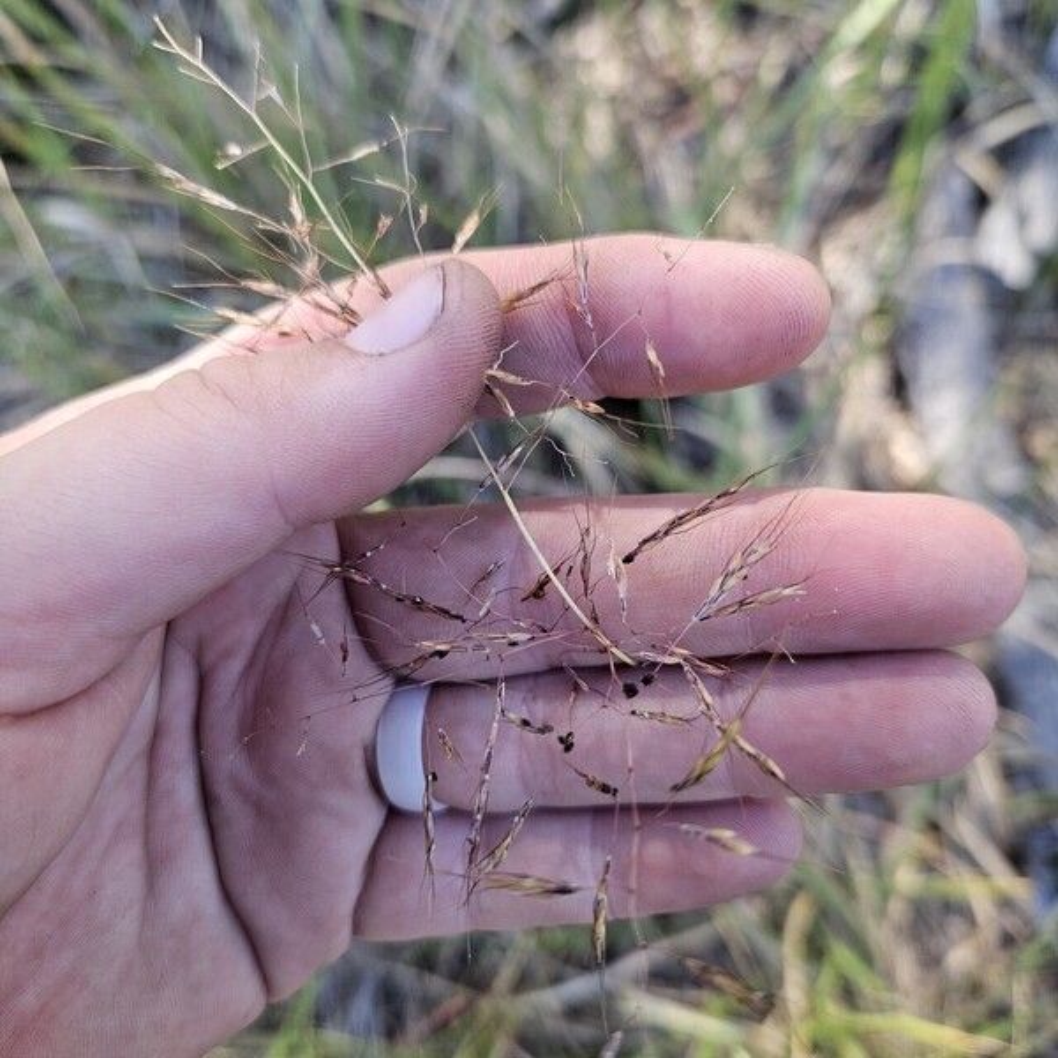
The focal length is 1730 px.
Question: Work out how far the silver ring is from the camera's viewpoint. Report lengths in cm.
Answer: 23

